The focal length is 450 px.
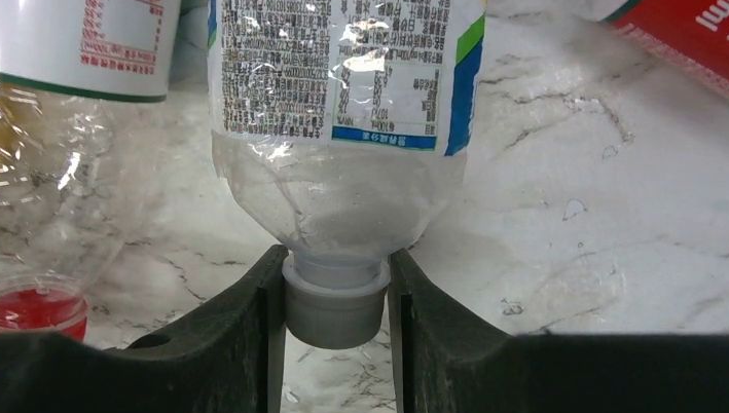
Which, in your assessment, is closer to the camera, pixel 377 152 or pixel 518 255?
pixel 377 152

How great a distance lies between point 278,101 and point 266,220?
2.9cm

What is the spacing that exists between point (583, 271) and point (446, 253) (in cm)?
4.6

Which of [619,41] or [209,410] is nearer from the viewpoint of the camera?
[209,410]

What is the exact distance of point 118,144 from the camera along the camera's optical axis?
0.170 m

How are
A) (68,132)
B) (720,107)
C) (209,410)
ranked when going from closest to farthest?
1. (209,410)
2. (720,107)
3. (68,132)

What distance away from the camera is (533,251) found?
0.154m

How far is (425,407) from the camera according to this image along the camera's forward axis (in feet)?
0.250

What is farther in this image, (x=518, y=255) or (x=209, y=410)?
(x=518, y=255)

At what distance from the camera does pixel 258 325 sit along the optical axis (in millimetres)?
93

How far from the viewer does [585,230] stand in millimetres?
150

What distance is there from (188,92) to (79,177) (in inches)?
2.40

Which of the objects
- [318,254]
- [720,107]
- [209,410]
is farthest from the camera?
[720,107]

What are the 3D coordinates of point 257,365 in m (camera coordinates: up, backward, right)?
(-0.032, -0.091, -0.022)

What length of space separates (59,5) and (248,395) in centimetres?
10.1

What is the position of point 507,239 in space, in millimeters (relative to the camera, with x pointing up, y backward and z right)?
(-11, -155, 49)

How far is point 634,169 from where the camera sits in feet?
0.468

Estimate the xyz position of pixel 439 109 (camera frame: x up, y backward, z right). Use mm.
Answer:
(20, -91, 15)

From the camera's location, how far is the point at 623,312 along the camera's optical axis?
15.4 centimetres

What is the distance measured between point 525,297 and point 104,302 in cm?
17.1

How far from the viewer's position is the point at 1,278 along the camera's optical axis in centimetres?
15.5

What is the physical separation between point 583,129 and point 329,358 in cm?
12.4

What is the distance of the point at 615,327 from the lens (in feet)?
0.513
